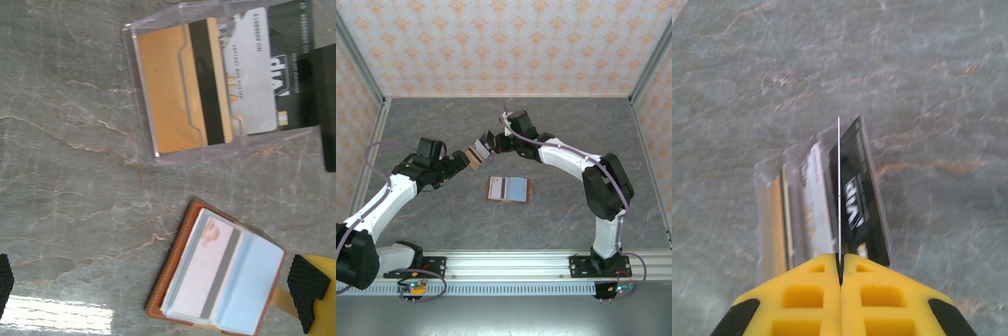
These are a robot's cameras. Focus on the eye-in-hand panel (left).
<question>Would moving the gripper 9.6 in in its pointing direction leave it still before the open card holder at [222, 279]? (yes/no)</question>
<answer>No.</answer>
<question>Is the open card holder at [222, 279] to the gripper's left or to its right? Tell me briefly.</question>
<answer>The open card holder at [222, 279] lies to the gripper's right.</answer>
